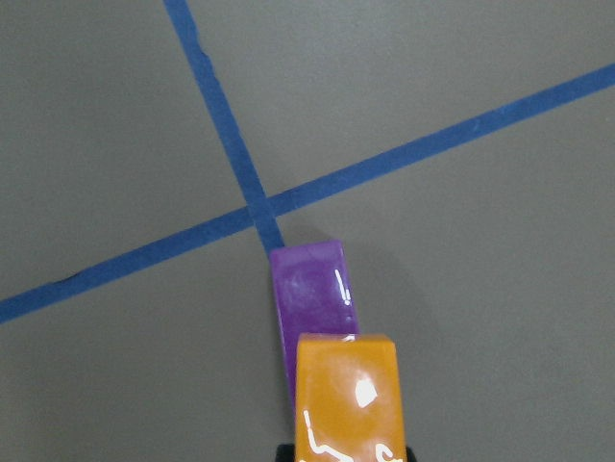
<question>How far does the camera sit from the orange trapezoid at pixel (x=345, y=394)? (in cm) Leave out the unit.</question>
<answer>14.0</answer>
<question>Estimate the distance from the camera to pixel (x=578, y=94). (in cm) Leave out the unit.</question>
<answer>21.2</answer>
<question>How far off is the purple brick at pixel (x=309, y=293) from whoever took this picture? (in cm) Leave out the unit.</question>
<answer>18.5</answer>
<question>How far does the camera sit from pixel (x=565, y=422)? (in cm) Leave out the unit.</question>
<answer>20.8</answer>
<question>distance from camera to pixel (x=424, y=82)? (in cm) Leave out the unit.</question>
<answer>21.1</answer>
<question>Find the distance between pixel (x=569, y=96) and the camera. (in cm) Leave out the unit.</question>
<answer>21.2</answer>
<question>So how far away from us is pixel (x=141, y=159) in this picture? (in cm) Leave out the unit.</question>
<answer>20.9</answer>
